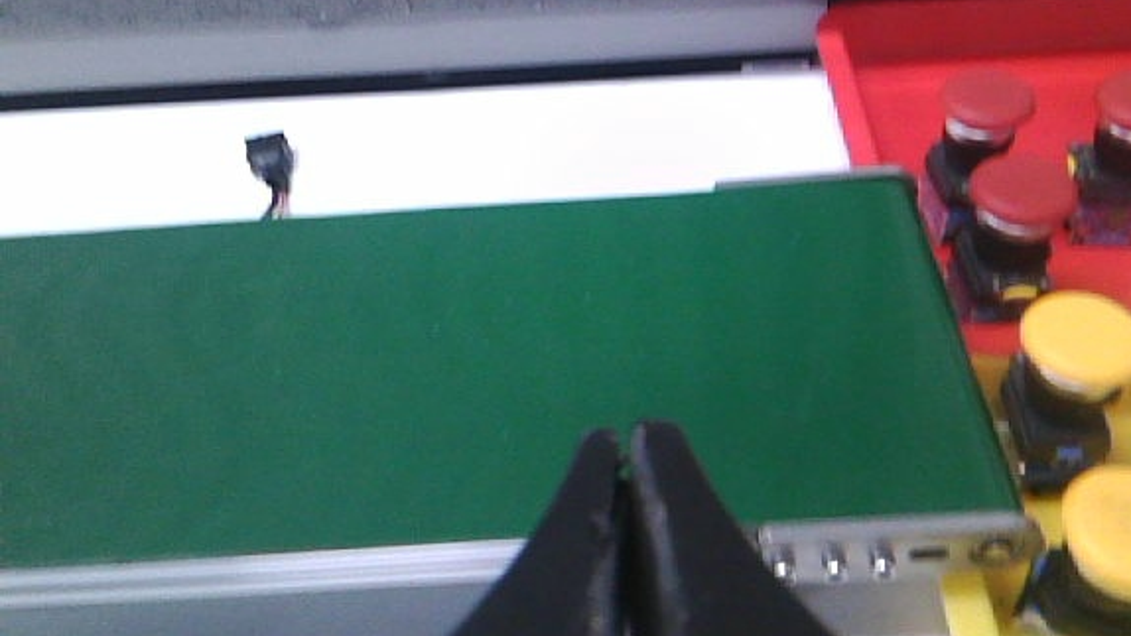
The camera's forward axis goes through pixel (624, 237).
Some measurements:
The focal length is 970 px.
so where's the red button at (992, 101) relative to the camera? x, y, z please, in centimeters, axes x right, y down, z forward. 15.2, -5.6, 40.4
